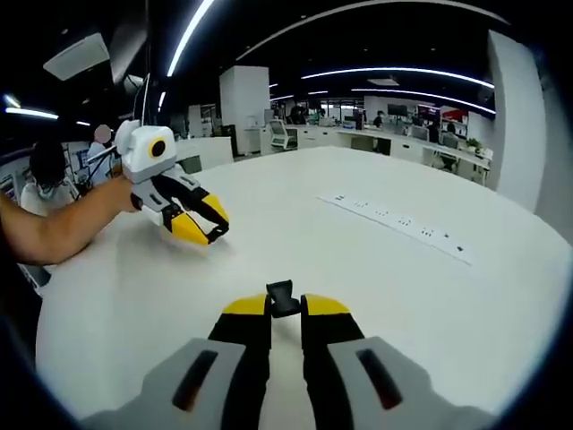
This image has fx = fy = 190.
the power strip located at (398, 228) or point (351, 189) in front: power strip located at (398, 228)
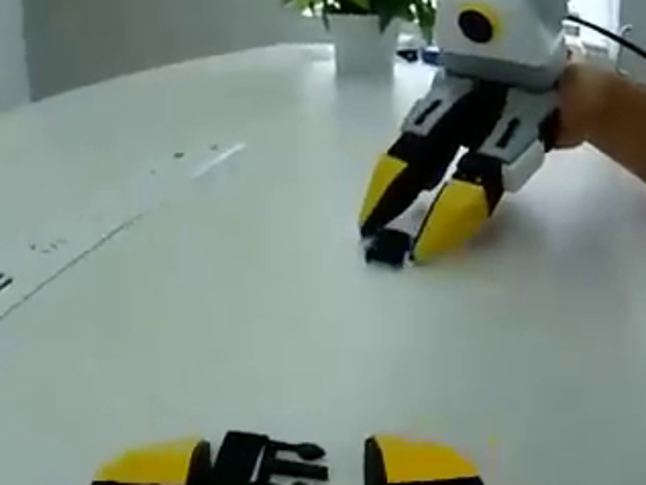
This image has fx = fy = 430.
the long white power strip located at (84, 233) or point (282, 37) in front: long white power strip located at (84, 233)
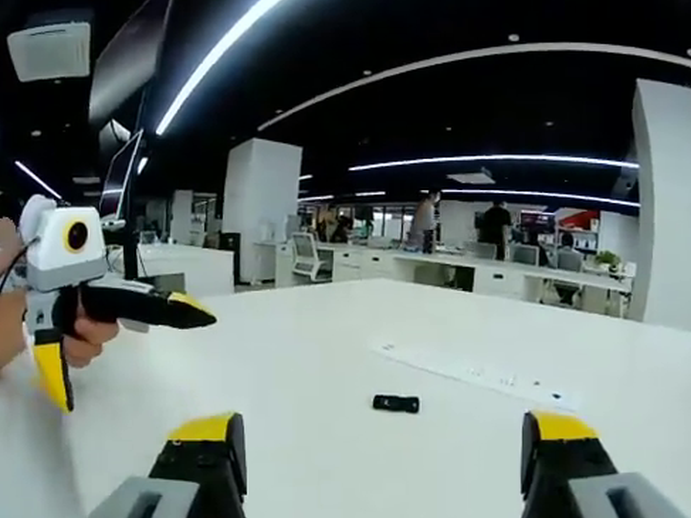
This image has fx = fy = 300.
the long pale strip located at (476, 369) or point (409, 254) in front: long pale strip located at (476, 369)
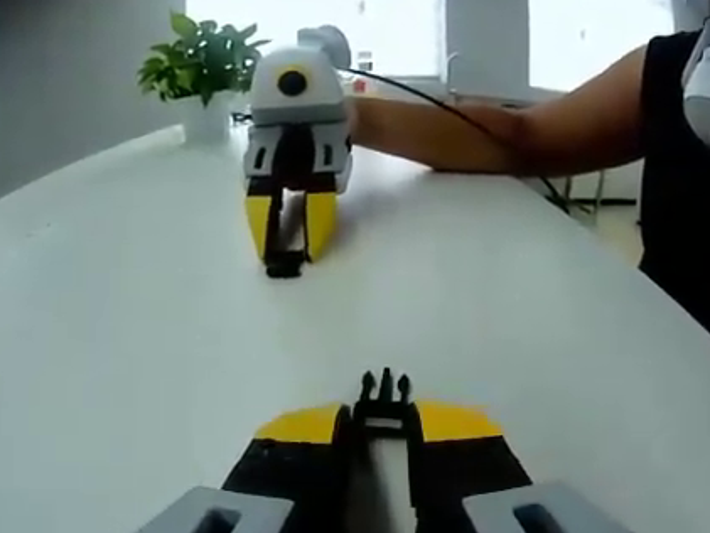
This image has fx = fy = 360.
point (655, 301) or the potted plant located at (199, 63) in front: point (655, 301)
